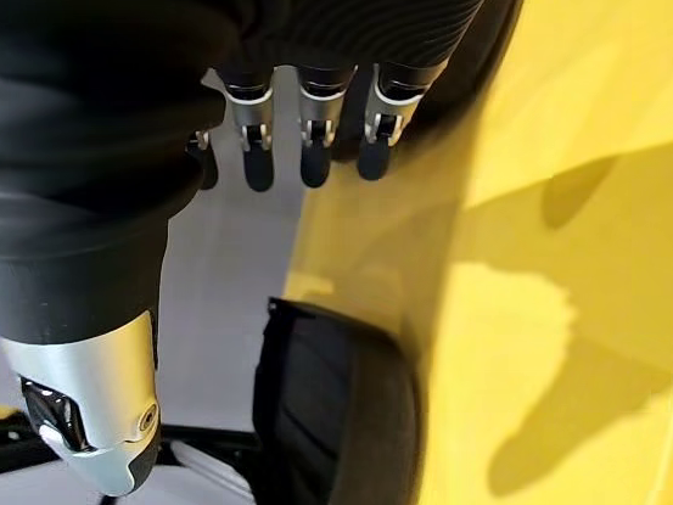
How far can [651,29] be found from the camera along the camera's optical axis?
0.144m

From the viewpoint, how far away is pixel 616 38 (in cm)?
15.6

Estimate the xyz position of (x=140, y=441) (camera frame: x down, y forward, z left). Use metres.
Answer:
(0.043, 0.083, 0.044)

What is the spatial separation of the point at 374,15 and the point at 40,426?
0.103 metres

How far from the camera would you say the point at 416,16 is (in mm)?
75

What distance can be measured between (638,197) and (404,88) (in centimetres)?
8.8

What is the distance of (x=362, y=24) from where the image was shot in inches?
2.91

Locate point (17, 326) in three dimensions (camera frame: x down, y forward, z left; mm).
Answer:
(12, 60, 53)

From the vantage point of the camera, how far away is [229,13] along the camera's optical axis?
0.053m

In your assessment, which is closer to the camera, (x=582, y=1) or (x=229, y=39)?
(x=229, y=39)

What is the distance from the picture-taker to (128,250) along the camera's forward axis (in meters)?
0.059

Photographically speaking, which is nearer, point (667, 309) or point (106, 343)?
point (106, 343)

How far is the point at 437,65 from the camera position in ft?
0.315

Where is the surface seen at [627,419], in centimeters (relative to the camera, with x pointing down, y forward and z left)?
(5.4, 13.2, -9.3)

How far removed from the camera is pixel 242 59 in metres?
0.084

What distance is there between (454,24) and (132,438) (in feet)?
0.361

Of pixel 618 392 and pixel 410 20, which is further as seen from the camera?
pixel 618 392

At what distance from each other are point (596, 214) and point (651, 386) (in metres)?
0.061

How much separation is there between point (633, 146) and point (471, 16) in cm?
9.9

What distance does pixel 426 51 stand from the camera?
0.282 feet
